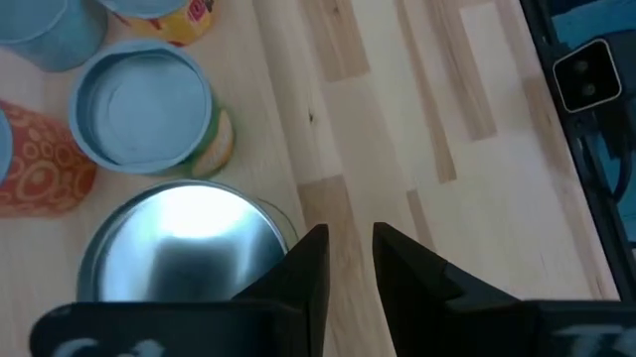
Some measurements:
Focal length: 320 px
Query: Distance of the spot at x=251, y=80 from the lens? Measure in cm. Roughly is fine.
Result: About 21 cm.
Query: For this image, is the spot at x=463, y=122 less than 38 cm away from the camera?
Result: Yes.
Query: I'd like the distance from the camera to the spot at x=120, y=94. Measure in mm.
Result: About 154 mm.
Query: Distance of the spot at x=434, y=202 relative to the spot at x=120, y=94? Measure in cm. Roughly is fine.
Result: About 22 cm.
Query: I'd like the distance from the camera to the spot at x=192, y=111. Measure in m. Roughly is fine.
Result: About 0.15 m.
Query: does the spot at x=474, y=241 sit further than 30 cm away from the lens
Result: No.
